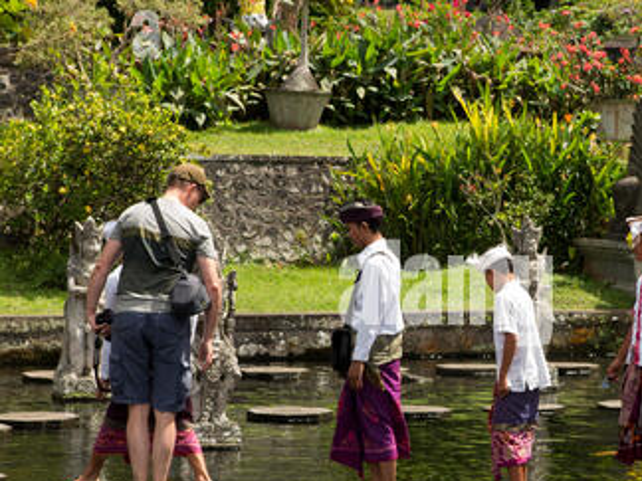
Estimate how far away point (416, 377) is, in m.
17.938
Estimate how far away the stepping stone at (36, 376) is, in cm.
1725.0
